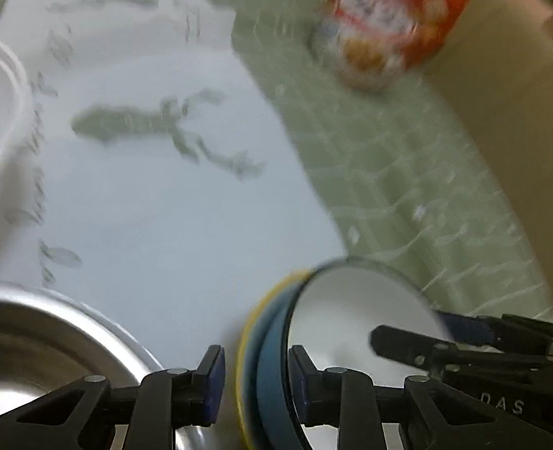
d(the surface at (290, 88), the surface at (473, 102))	502 millimeters.
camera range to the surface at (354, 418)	74 millimeters.
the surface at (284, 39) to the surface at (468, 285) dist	452 millimeters.
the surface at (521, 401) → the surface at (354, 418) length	108 millimeters.
